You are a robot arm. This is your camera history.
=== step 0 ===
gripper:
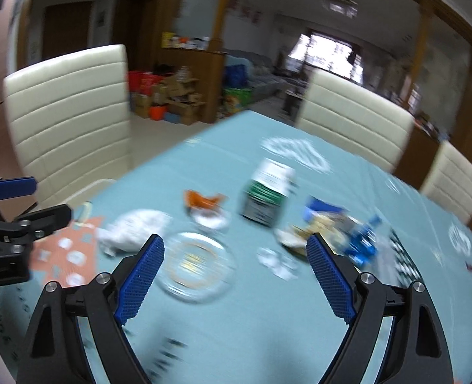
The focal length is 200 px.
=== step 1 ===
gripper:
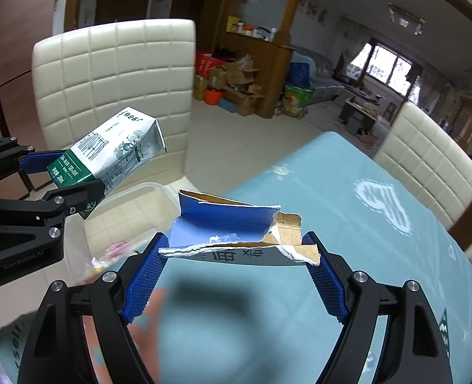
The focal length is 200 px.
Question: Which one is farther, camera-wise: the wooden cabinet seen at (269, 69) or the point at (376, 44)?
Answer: The point at (376, 44).

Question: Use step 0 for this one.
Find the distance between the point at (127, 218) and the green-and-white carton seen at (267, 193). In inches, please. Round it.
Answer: 7 in.

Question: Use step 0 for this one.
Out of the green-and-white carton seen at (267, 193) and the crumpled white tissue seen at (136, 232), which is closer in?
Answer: The crumpled white tissue.

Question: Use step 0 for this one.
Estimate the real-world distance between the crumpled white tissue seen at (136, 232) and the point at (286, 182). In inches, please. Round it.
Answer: 8 in.

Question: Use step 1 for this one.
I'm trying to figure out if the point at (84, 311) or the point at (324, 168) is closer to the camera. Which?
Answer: The point at (84, 311).

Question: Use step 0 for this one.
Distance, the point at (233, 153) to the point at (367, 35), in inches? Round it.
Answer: 213 in.

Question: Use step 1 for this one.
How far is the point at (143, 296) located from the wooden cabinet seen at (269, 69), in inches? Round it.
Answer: 89 in.

